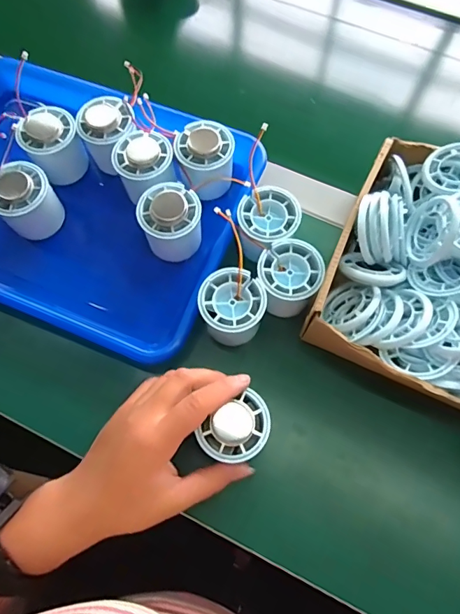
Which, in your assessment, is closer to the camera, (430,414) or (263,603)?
(430,414)

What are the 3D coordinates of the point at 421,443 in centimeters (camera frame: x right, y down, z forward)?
(16.0, 11.4, 36.2)

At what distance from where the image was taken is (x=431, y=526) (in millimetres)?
346

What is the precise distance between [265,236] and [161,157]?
0.387ft

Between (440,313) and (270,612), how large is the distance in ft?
1.267

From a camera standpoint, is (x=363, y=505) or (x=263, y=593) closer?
(x=363, y=505)

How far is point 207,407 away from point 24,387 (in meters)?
0.661

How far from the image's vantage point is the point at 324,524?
0.344m

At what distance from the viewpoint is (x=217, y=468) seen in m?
0.320

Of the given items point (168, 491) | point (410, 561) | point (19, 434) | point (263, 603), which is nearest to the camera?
point (168, 491)

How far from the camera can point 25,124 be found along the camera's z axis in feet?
1.320

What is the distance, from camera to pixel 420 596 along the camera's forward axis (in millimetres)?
333

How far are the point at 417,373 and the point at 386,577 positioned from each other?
0.526 ft

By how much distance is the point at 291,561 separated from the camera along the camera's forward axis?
337mm

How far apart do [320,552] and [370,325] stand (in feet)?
0.596

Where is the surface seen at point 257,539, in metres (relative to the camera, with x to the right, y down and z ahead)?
(0.022, 0.183, 0.341)

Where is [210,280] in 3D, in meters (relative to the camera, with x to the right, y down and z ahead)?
(-0.016, -0.022, 0.359)

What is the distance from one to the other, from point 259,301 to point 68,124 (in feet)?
0.831

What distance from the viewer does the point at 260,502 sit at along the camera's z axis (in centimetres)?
35.0

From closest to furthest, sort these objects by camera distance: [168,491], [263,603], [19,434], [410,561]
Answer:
[168,491] → [410,561] → [263,603] → [19,434]

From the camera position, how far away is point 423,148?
0.385 metres

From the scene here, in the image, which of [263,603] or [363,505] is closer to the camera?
[363,505]

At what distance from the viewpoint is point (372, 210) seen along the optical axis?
0.349 meters
